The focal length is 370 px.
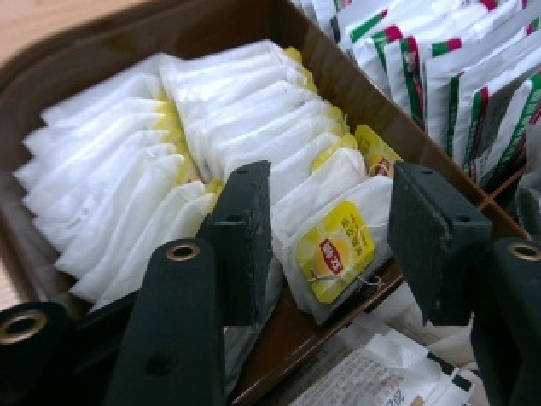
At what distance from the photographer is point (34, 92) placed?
0.431 feet

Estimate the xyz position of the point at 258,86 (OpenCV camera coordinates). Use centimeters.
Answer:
(-0.4, -4.7, 15.1)

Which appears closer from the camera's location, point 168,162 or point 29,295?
point 29,295

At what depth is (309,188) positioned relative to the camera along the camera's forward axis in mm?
138

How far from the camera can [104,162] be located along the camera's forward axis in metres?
0.133

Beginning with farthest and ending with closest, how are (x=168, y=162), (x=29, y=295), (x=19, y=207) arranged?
1. (x=168, y=162)
2. (x=19, y=207)
3. (x=29, y=295)

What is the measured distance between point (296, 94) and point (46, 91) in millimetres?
89

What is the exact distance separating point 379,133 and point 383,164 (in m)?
0.013

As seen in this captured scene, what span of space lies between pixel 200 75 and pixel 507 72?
11.9cm

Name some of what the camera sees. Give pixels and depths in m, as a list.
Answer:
- yellow-tagged tea bag (331,246): 0.127 m

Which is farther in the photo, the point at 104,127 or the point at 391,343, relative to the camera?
the point at 104,127

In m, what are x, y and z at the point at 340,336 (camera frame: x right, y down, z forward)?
(0.023, 0.044, 0.120)

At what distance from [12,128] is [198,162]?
59 mm

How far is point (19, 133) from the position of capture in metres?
0.129

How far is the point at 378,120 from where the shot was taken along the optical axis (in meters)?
0.146

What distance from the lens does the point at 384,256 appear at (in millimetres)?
130

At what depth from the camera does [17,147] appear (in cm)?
12.9

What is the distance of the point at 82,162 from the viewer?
0.434 feet
